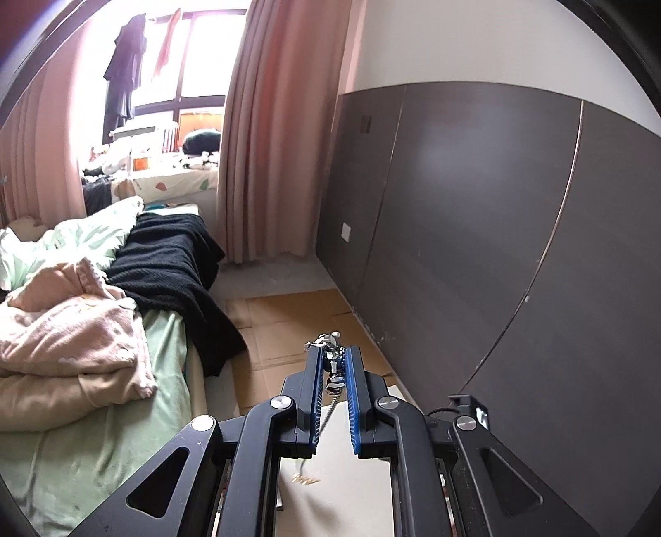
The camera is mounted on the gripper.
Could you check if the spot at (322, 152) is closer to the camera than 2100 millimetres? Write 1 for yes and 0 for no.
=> 1
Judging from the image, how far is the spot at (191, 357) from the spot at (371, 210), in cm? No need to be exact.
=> ~95 centimetres
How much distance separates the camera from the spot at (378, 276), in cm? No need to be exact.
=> ~114 centimetres
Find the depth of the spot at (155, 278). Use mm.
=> ~592 millimetres
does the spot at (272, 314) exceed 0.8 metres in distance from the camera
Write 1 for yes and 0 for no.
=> 1
